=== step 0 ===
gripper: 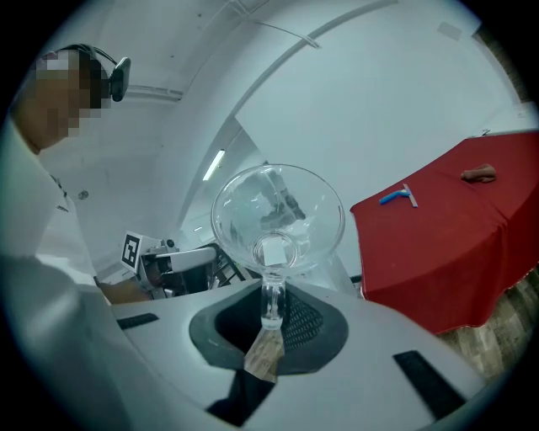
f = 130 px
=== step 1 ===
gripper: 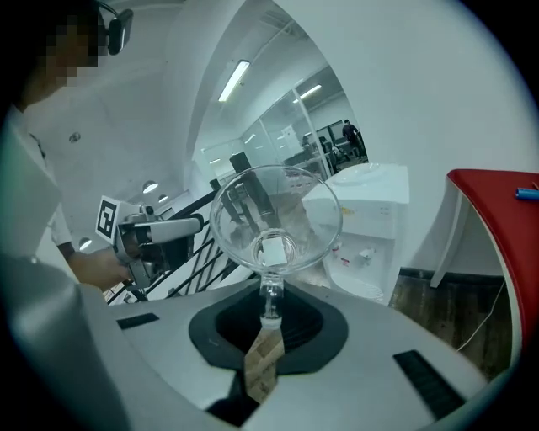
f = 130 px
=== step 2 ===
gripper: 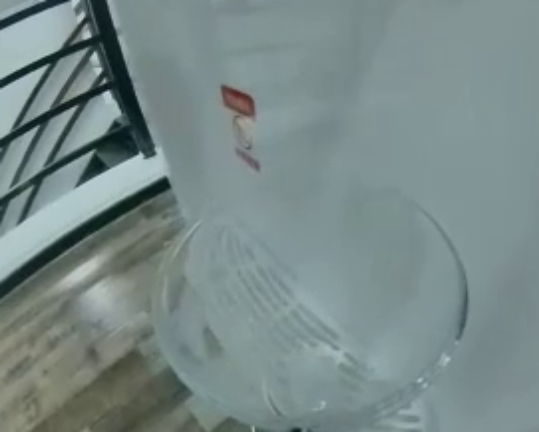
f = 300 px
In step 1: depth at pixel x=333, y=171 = 313.0 cm.
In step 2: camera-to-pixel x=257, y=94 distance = 12.9 cm.
